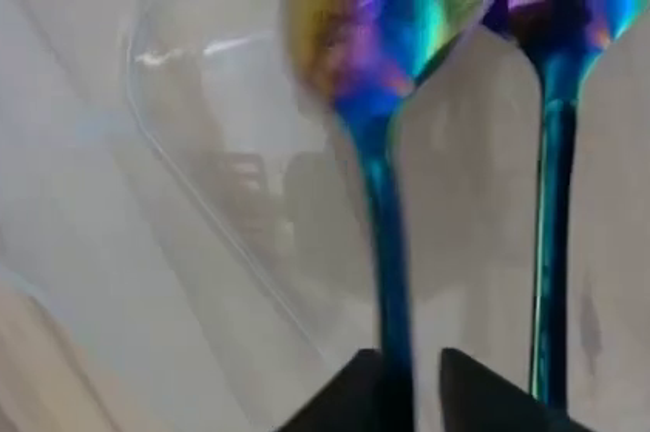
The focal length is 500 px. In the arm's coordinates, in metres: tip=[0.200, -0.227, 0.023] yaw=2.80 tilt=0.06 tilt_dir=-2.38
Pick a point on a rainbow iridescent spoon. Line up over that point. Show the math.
Rainbow iridescent spoon: at (371, 93)
Spot straight below the gripper: (416, 364)
Gap right in the picture: about -0.010 m
Gap up in the picture: about 0.057 m
Picture right, in the arm's axes = (cos(yaw), sin(yaw)) = (cos(2.80), sin(2.80)) = (-0.942, 0.335)
Picture up, in the arm's axes = (-sin(yaw), cos(yaw)) = (-0.335, -0.942)
Move = gap right * picture right + gap up * picture up = -0.010 * (-0.942, 0.335) + 0.057 * (-0.335, -0.942) = (-0.010, -0.057) m
New position = tip + move = (0.200, -0.227) + (-0.010, -0.057) = (0.190, -0.284) m
Distance to move = sqrt((-0.010)^2 + (-0.057)^2) = 0.058 m
Lined up before moving (within 0.02 m)? 0.058 >= 0.02, so no
